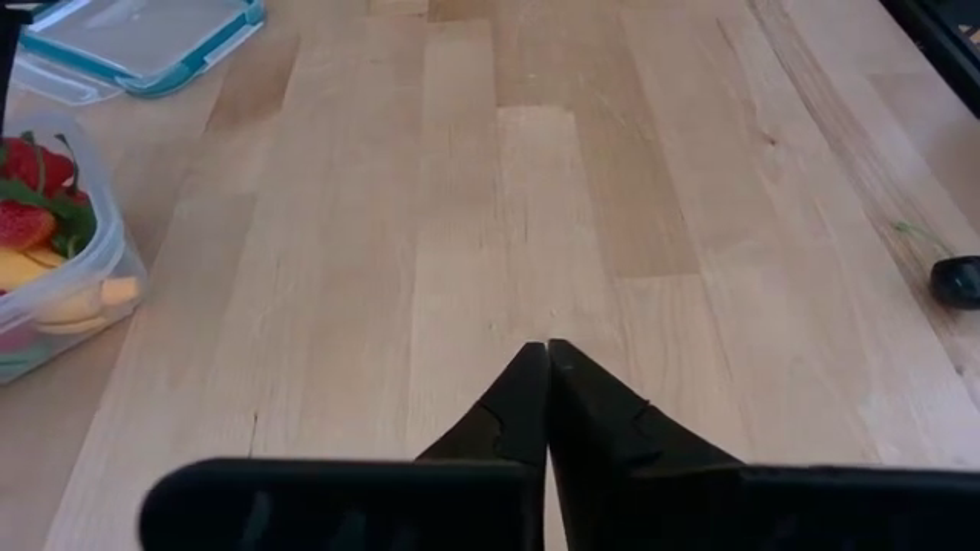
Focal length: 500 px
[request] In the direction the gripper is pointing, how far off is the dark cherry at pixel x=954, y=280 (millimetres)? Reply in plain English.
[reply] Estimated 109mm.
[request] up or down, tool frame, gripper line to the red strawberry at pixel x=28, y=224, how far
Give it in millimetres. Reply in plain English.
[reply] I'd say 3mm up.
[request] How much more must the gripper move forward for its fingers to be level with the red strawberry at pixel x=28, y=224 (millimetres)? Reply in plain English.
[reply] Approximately 122mm.
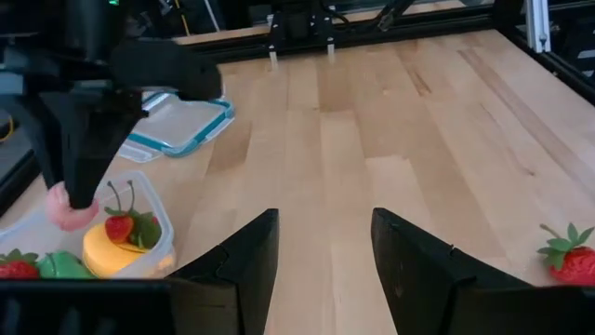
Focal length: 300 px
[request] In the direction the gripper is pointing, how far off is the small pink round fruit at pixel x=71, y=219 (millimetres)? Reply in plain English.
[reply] Estimated 79mm.
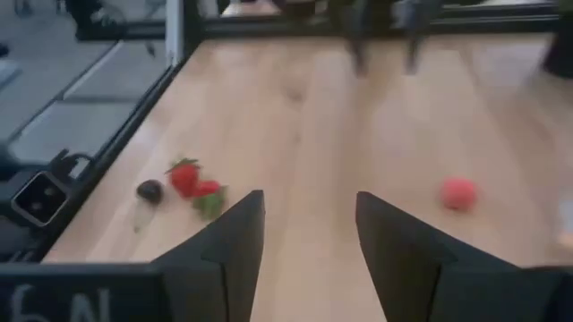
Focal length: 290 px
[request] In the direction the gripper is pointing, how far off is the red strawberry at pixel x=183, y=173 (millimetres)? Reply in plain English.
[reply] Estimated 187mm.
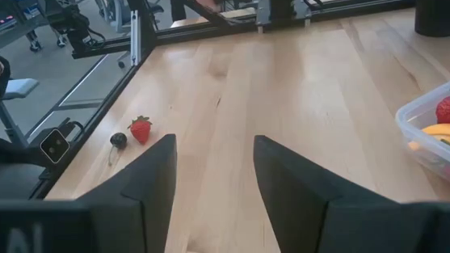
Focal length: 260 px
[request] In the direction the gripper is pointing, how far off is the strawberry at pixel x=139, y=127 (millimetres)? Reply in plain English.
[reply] Estimated 281mm.
